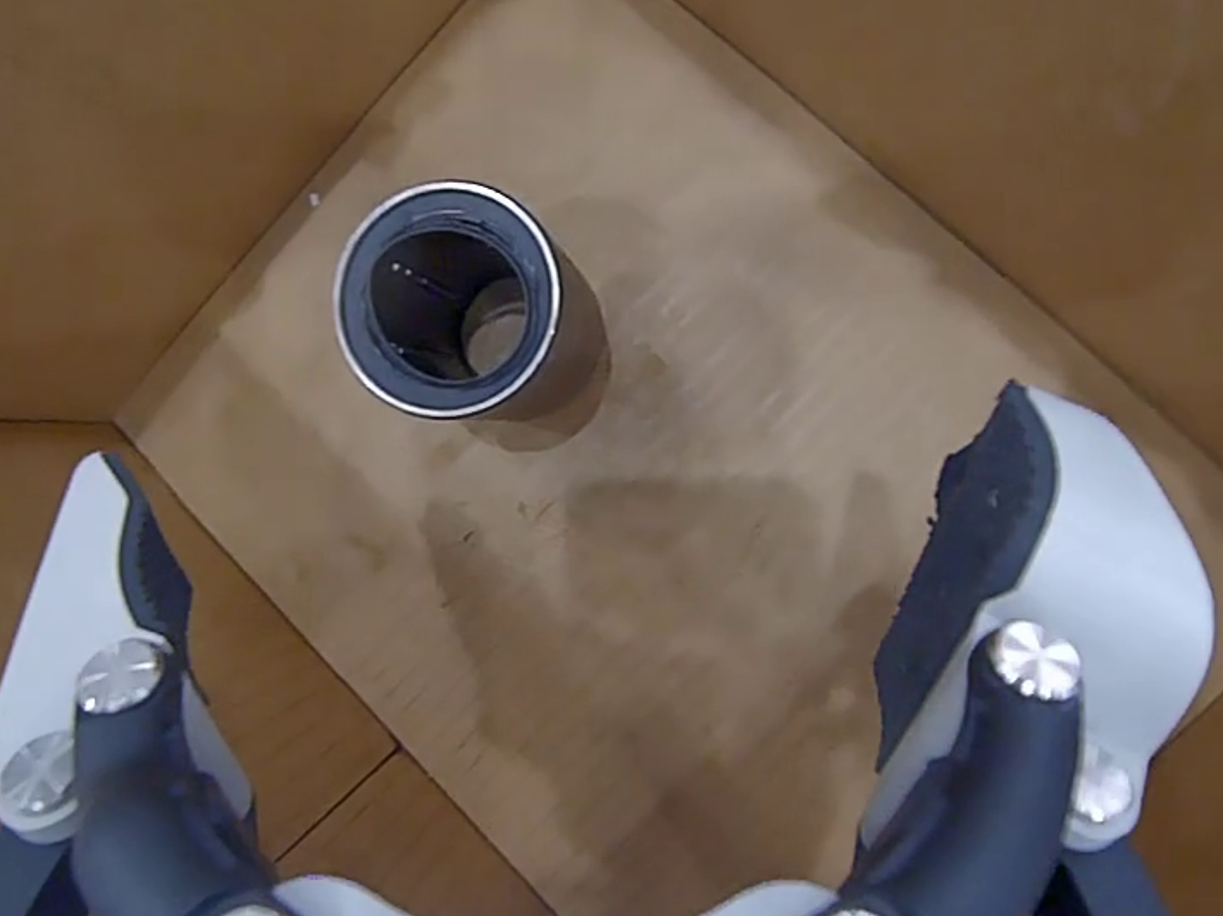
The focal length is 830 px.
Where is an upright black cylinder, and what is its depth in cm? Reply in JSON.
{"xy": [450, 326], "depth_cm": 22.6}
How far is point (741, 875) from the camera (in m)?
0.223
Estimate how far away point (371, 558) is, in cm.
24.6
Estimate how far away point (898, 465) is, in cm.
22.0
